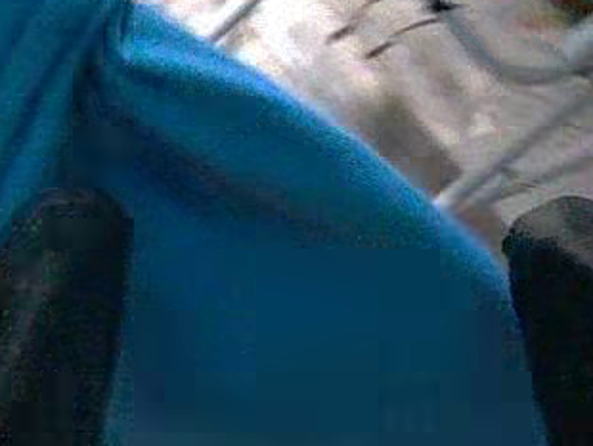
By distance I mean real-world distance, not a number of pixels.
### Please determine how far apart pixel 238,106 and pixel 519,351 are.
0.051 metres

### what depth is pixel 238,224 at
0.099 metres

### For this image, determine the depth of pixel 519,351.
0.106 metres

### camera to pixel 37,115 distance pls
0.089 metres

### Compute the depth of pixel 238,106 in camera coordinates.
0.089 metres

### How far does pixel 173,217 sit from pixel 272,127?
0.019 metres

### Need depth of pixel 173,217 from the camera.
0.099 metres

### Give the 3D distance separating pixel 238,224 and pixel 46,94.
0.028 metres

